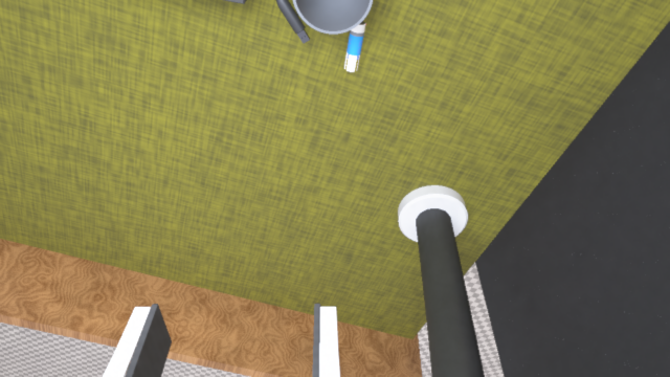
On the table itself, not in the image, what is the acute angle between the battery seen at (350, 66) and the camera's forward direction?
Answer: Roughly 4 degrees
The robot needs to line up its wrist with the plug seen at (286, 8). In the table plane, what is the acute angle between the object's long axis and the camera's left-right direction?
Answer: Roughly 59 degrees
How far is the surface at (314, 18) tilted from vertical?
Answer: Roughly 3 degrees
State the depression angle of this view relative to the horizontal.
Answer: Roughly 51 degrees
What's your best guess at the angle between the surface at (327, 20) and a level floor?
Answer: Roughly 85 degrees
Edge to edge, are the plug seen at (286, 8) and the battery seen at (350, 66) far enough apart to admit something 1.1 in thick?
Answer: Yes
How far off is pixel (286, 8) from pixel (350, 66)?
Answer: Roughly 3.3 in
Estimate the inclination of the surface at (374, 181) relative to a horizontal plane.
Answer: Roughly 0 degrees
